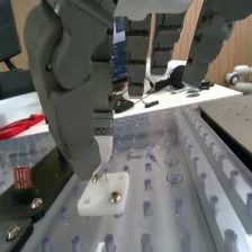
Query: Could you tell me the width of the white plate at pixel [98, 207]? Roughly is fine. Say it as you would aloud.
Result: forty-one millimetres
